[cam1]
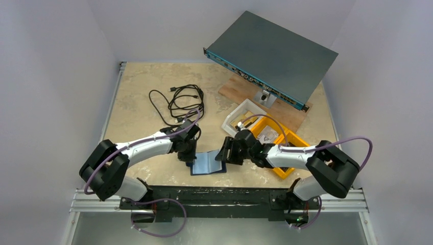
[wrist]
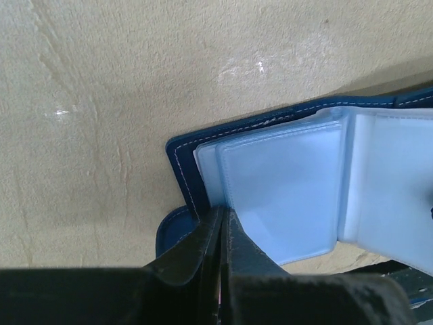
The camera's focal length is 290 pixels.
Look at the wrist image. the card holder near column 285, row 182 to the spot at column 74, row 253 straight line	11.6 centimetres
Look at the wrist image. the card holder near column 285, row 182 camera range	13.9 centimetres
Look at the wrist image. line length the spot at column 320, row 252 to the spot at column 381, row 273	10.4 centimetres
